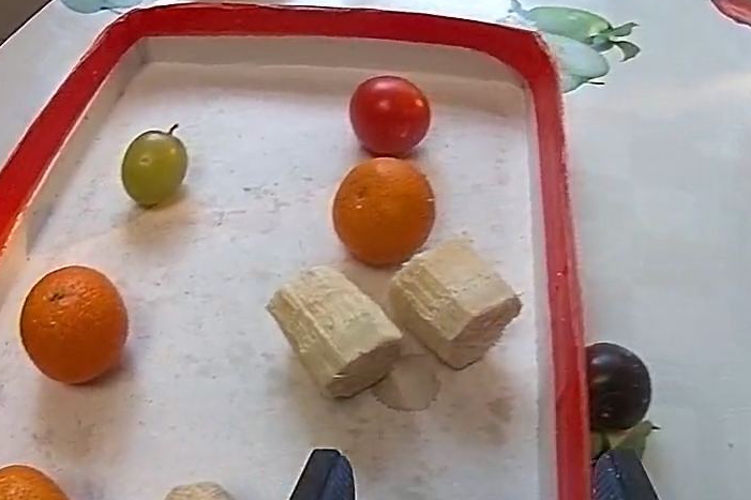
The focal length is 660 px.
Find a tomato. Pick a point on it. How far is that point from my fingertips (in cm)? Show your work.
Where the fingertips would meet: at (470, 468), depth ≈ 13.1 cm
Tomato: at (388, 116), depth ≈ 24.3 cm
Forward = object depth - fingertip depth = 24.3 - 13.1 = 11.2 cm
Right of the fingertips ≈ -3.1 cm
Down from the fingertips ≈ -10.3 cm
Distance = √(forward² + right² + down²) = √(11.2² + (-3.1)² + (-10.3)²) = 15.5 cm
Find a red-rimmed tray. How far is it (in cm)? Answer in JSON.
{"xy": [557, 237], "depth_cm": 22.0}
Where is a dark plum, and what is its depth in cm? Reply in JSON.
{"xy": [616, 387], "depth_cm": 18.7}
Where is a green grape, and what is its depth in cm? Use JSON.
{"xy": [152, 167], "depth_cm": 21.9}
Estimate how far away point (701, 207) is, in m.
0.269
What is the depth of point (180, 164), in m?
0.227
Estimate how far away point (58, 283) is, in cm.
17.0
